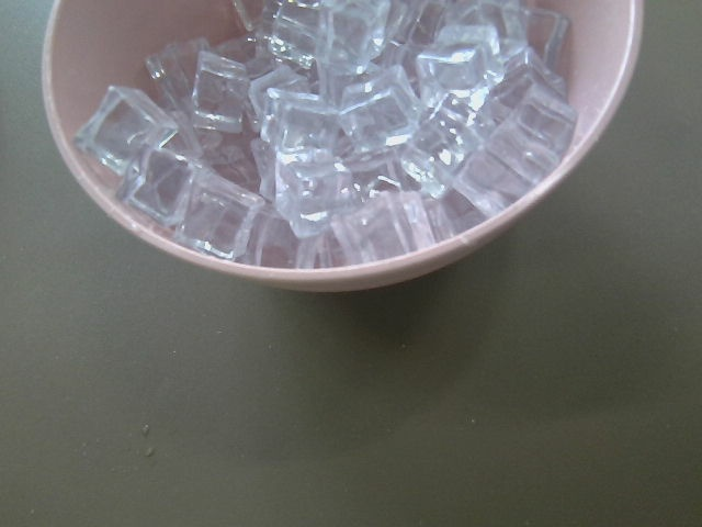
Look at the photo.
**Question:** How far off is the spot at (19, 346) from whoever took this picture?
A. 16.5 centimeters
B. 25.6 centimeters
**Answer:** B.

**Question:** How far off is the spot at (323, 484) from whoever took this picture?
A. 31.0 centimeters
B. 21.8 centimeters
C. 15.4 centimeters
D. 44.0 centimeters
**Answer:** B.

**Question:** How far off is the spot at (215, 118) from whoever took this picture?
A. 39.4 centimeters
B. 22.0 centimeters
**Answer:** B.

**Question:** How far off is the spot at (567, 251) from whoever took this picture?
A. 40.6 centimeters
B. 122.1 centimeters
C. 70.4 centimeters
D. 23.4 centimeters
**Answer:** D.

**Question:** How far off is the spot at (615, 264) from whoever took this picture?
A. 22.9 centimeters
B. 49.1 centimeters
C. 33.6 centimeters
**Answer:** A.

